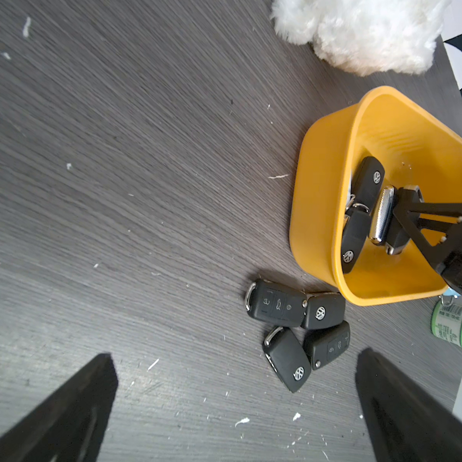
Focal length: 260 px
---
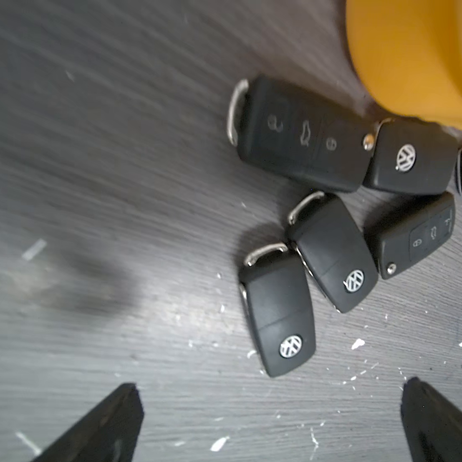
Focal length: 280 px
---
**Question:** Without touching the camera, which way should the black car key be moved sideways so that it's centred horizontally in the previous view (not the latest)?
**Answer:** Left

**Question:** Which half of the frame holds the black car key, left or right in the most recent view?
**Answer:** Right

